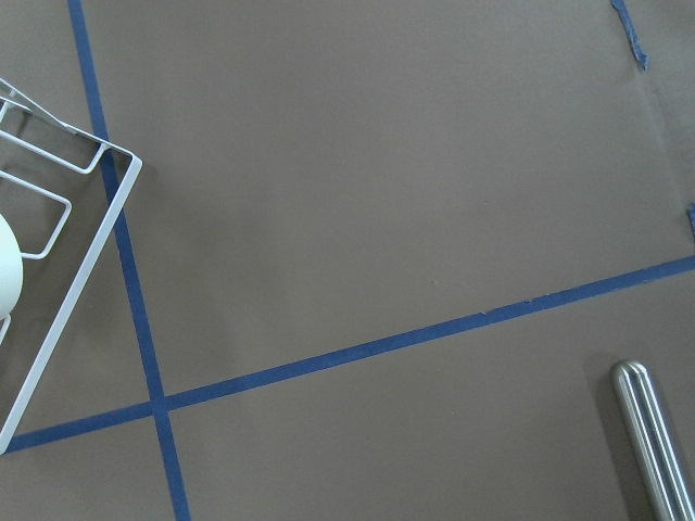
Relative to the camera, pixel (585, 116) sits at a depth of 376 mm.
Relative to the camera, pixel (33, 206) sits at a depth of 363 mm.
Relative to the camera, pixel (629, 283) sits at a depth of 360 mm.
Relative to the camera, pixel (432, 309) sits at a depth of 357 mm.
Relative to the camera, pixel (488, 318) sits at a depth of 356 mm.
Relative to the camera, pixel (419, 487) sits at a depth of 342 mm.
